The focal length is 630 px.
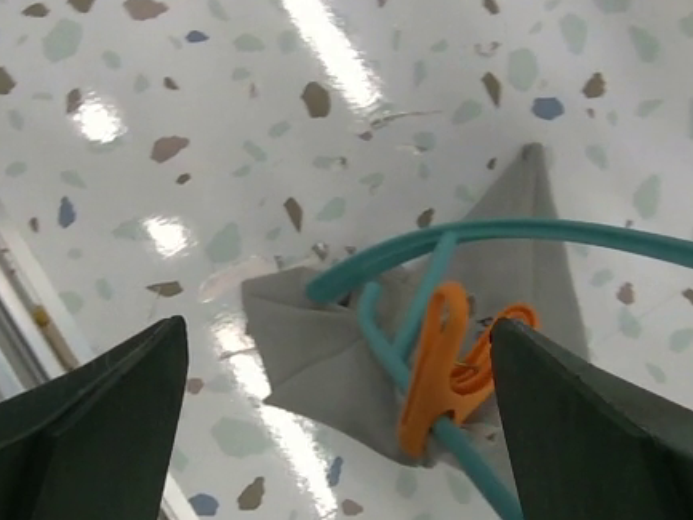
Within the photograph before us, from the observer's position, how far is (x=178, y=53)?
0.324 m

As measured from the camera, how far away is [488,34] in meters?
0.321

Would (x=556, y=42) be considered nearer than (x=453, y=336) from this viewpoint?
No

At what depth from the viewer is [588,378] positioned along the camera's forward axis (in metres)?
0.103

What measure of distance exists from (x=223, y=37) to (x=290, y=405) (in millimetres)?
192

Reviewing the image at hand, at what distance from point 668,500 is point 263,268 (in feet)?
0.872

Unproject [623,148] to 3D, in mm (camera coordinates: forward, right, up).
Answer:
(319, 141, 57)

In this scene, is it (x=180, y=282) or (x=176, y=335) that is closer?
(x=176, y=335)

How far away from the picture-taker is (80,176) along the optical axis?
1.065 feet

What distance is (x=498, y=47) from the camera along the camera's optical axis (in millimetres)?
321

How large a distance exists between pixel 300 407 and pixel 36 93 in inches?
8.38

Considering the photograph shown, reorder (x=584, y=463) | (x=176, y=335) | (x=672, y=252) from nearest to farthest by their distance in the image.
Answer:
(x=584, y=463)
(x=176, y=335)
(x=672, y=252)

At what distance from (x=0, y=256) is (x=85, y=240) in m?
0.046

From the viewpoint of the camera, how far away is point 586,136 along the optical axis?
31.9 centimetres

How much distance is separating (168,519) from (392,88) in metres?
0.249

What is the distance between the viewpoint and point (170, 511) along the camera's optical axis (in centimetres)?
32.2

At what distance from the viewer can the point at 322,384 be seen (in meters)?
0.308

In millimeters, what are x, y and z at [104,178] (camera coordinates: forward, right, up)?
(324, -125, 42)

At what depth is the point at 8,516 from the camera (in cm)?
7.1

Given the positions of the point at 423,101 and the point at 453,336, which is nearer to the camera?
the point at 453,336

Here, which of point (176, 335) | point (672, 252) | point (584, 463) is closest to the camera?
point (584, 463)

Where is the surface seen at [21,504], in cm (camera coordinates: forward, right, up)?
(7.3, -3.8, -2.9)

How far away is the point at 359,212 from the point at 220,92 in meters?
0.095
